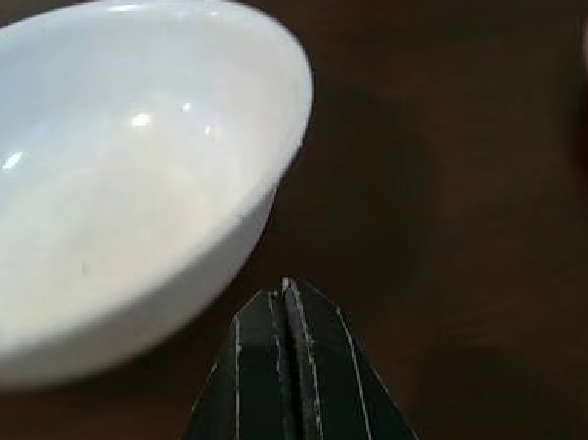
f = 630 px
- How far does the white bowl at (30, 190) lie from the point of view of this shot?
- Roughly 0.22 meters
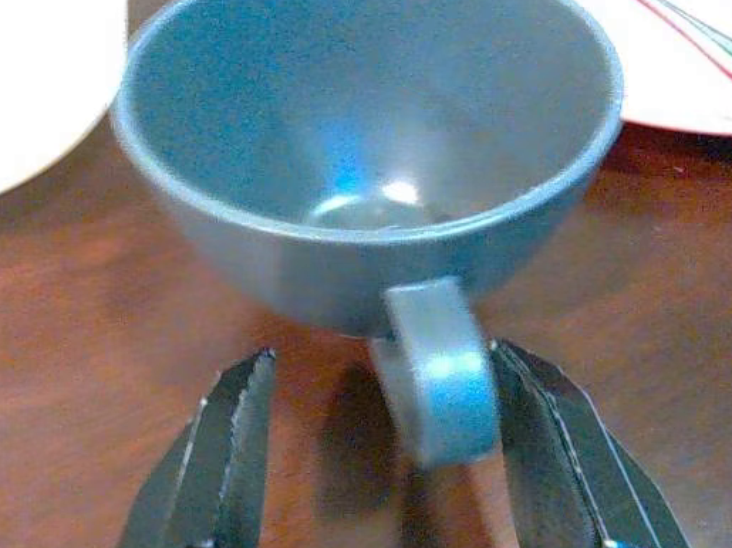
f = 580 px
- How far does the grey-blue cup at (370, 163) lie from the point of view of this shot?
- Roughly 0.17 meters
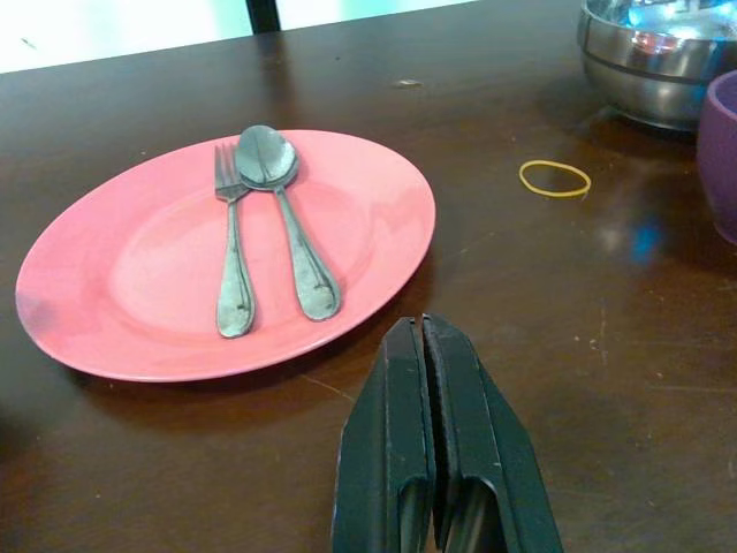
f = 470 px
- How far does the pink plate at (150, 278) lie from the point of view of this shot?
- Roughly 0.25 meters
